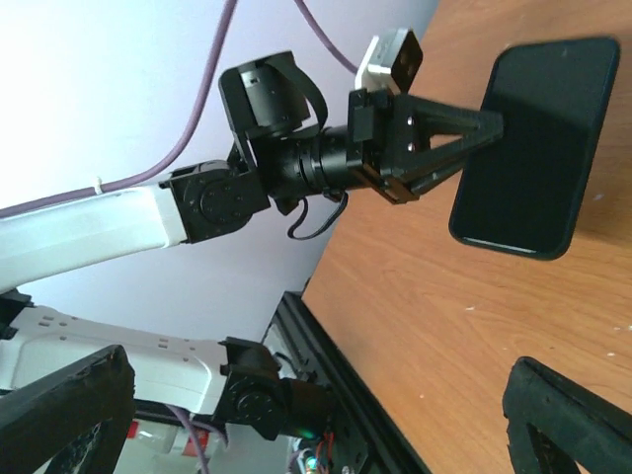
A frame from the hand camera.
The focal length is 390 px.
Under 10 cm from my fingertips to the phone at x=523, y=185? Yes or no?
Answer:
no
